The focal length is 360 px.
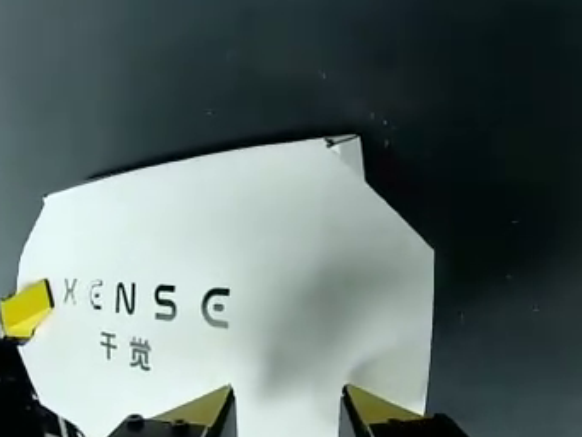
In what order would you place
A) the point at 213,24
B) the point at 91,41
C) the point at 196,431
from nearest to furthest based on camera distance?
the point at 196,431 → the point at 213,24 → the point at 91,41

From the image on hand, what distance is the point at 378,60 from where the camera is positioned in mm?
143

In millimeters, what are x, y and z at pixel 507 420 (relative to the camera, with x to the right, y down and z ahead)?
(138, 122, 168)

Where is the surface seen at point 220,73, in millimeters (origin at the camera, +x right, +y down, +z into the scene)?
(-36, -75, 172)

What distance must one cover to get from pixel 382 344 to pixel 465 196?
78 mm

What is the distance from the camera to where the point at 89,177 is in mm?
233

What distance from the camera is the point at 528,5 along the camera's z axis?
0.357 feet

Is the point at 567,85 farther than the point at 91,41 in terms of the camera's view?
No

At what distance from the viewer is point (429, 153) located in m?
0.15

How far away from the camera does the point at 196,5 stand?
164 mm

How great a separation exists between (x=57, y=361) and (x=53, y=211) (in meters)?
0.09

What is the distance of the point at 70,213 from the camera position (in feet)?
0.60

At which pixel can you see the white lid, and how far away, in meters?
[256, 283], 0.131 meters

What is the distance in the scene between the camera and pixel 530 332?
150mm

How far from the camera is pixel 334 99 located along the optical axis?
156 mm

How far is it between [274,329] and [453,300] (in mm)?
94

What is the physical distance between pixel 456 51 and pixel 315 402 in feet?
0.50

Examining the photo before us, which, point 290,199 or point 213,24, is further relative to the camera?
point 213,24
